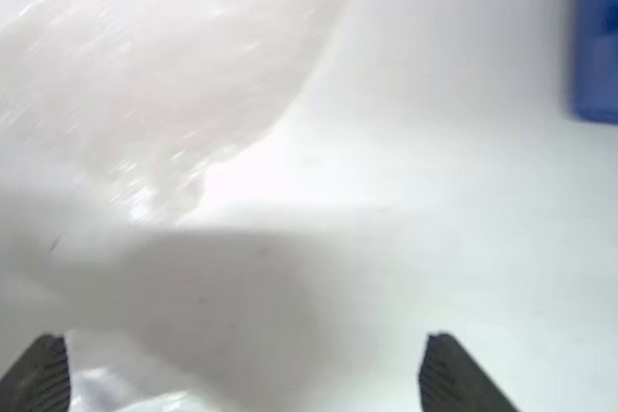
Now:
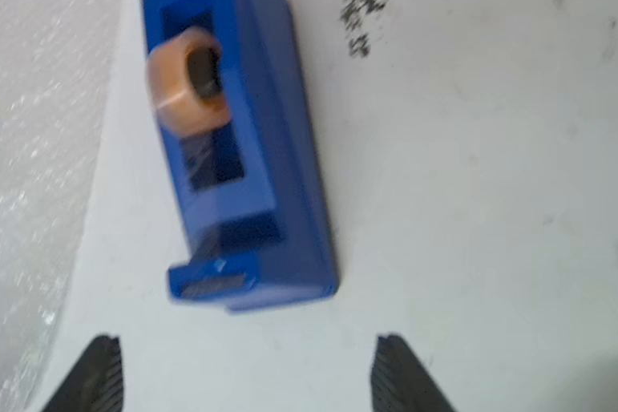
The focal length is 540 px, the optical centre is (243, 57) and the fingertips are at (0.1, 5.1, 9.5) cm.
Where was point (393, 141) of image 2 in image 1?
out of view
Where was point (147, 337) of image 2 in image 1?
[436, 116]
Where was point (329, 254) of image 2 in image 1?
out of view
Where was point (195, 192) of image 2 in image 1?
out of view
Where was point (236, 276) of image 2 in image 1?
out of view
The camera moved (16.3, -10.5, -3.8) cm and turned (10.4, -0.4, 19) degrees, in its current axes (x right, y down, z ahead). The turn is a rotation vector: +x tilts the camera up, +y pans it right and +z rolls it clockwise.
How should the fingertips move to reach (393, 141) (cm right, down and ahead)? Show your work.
Match in image 1: out of view, so can't triangulate
Depth: about 26.2 cm
Right of the camera: about 7.3 cm
Down from the camera: about 3.8 cm
From the fingertips = (right, down, depth) - fingertips = (7.3, 3.8, 26.2) - (0.1, 5.1, 9.5) = (7.2, -1.3, 16.7) cm
Between the fingers? no
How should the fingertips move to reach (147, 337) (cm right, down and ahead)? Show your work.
Match in image 1: (436, 116)
Lens distortion: small
With the camera's turn undone = (436, 116) rotated by (-10.4, 0.4, -19) degrees = (471, 147)
Parallax in x = 471 - 147 = 324 px
Pixels from centre = 471 - 243 = 228 px
Depth = (focal length * move right - pixels from centre * move ahead) / parallax = (540 * 16.3 - 228 * (-3.8)) / 324 = (8802 - (-866.4)) / 324 = 9668.4 / 324 = 29.8 cm
Right of the camera: about -5.3 cm
Down from the camera: about 14.4 cm
From the fingertips = (right, down, depth) - fingertips = (-5.3, 14.4, 29.8) - (0.1, 5.1, 9.5) = (-5.4, 9.3, 20.3) cm
Between the fingers? no
